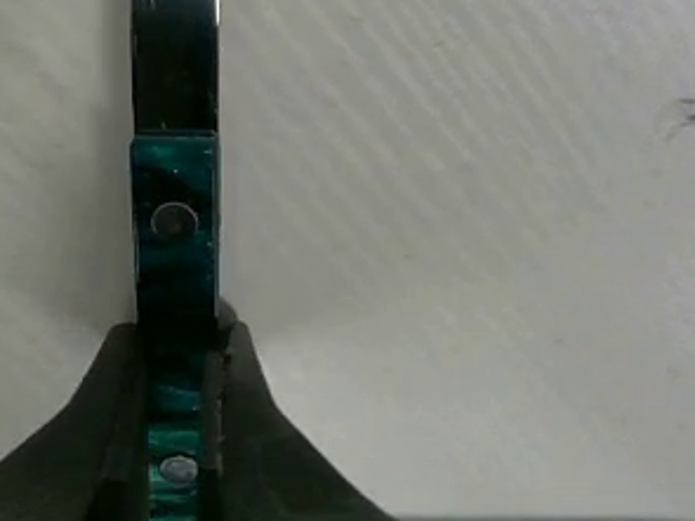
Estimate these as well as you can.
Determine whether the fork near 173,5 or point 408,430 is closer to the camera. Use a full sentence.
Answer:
Looking at the fork near 173,5 and point 408,430, what sits nearer the lens is the fork near 173,5.
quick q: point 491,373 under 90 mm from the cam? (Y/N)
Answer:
N
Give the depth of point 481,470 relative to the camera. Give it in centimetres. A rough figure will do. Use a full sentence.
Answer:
Point 481,470 appears at a camera distance of 17 cm.
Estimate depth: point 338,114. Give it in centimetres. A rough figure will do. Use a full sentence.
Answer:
In camera coordinates, point 338,114 has a depth of 13 cm.
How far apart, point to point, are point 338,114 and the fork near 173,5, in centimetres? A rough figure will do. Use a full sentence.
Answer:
In the real scene, point 338,114 and the fork near 173,5 are separated by 3 cm, point to point.
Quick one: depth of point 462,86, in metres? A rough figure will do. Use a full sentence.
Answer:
Point 462,86 has a depth from the camera of 0.13 m.
